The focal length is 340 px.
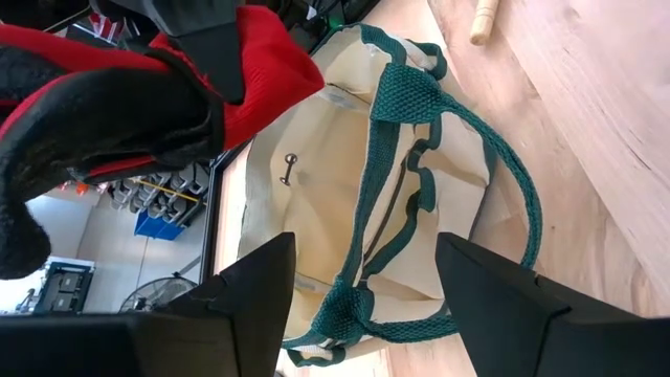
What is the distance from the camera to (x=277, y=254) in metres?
0.09

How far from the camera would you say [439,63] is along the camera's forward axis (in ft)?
0.60

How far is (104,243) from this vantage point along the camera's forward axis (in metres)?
3.85

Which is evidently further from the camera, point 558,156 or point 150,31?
point 558,156

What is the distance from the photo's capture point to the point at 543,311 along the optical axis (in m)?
0.06

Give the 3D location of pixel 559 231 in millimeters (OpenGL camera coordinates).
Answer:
(142, -26, -216)

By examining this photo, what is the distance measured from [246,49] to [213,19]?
18 millimetres

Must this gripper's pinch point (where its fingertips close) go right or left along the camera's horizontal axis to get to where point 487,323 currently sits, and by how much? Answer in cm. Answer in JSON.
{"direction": "right", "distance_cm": 2.4}

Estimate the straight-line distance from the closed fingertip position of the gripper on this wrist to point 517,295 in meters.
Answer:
0.05

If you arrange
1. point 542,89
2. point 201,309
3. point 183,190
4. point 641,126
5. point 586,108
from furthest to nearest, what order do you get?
point 183,190, point 542,89, point 586,108, point 641,126, point 201,309

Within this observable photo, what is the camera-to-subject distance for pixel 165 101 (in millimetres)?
129

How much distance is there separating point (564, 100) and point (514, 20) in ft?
0.32

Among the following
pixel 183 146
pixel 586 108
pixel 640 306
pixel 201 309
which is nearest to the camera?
pixel 201 309

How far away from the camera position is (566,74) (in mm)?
241

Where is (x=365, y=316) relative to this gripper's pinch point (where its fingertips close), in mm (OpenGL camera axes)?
(2, -36, -38)

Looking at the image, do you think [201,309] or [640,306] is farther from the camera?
[640,306]

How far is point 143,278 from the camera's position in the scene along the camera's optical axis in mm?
3807

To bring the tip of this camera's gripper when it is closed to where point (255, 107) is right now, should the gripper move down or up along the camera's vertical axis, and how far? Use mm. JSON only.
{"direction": "up", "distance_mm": 57}

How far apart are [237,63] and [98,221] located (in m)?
4.63

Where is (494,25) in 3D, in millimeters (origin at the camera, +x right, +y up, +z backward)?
(141, 149, -303)

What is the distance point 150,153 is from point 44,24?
110mm

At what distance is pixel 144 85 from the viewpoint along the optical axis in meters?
0.12

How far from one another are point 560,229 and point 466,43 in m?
0.20

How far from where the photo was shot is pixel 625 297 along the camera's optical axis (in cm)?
18.2

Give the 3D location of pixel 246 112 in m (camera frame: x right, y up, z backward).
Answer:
(-0.040, 0.035, -0.150)

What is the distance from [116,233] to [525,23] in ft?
15.10

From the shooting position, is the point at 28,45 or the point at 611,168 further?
the point at 611,168
